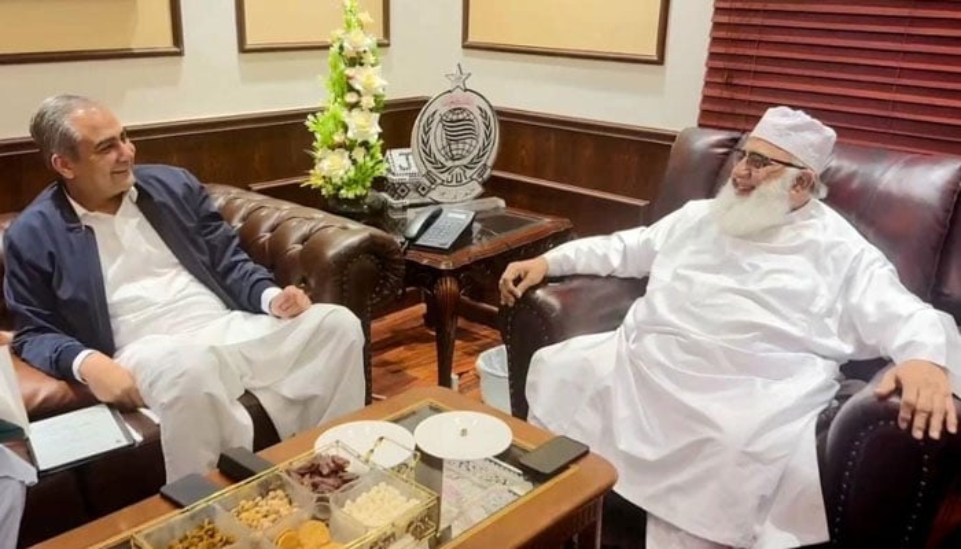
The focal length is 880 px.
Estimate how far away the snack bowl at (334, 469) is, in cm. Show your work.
Opposite edges: (285, 472), (371, 465)
True size ≈ 14.8 cm
Apparent size = √((371 - 285)² + (472 - 465)²) = 86 px
Distance = focal length × true size / apparent size = 880 × 14.8 / 86 = 151.4 cm
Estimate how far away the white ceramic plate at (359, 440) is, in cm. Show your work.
Opposite edges: (320, 434), (412, 457)
True size ≈ 18.0 cm
Apparent size = √((412 - 320)² + (457 - 434)²) = 95 px
Distance = focal length × true size / apparent size = 880 × 18.0 / 95 = 166.7 cm
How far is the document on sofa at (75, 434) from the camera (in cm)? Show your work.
Opposite edges: (31, 451), (124, 421)
True size ≈ 20.4 cm
Apparent size = √((124 - 31)² + (451 - 421)²) = 98 px
Distance = focal length × true size / apparent size = 880 × 20.4 / 98 = 183.2 cm
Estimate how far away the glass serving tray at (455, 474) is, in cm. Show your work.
Opposite edges: (417, 406), (462, 534)
True size ≈ 24.6 cm
Apparent size = √((462 - 417)² + (534 - 406)²) = 136 px
Distance = focal length × true size / apparent size = 880 × 24.6 / 136 = 159.2 cm
